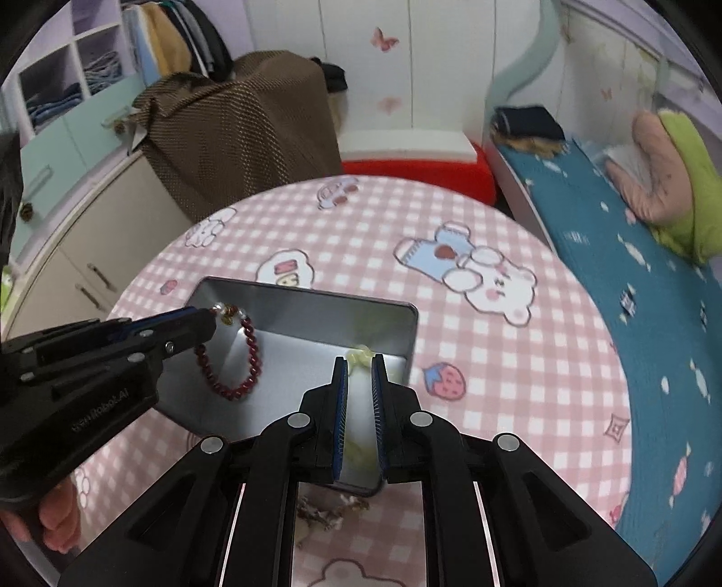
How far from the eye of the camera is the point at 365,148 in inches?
43.91

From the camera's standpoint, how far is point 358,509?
5.35 inches

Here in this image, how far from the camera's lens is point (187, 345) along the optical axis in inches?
4.67

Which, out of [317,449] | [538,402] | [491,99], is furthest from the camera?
[491,99]

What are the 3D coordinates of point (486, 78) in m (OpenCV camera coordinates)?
(0.627, -1.068, 0.914)

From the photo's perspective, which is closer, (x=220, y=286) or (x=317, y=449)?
(x=317, y=449)

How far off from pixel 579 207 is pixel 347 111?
1150mm

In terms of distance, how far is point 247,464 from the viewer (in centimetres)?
6.1

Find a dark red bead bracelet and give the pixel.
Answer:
(253,357)

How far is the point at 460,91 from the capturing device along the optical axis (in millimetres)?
1011

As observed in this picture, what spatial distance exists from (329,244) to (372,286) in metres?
0.070

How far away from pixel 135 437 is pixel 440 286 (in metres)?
0.306

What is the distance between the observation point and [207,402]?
0.183 m

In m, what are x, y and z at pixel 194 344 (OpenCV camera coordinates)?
(-0.082, 0.023, 0.125)

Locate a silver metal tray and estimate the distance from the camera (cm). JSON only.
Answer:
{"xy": [316, 298], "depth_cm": 15.4}

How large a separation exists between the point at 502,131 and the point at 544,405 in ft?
4.130

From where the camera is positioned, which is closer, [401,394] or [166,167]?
[401,394]

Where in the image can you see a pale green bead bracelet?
(359,357)

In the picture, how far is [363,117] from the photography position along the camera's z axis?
47.73 inches

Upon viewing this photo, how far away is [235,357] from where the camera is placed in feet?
0.673
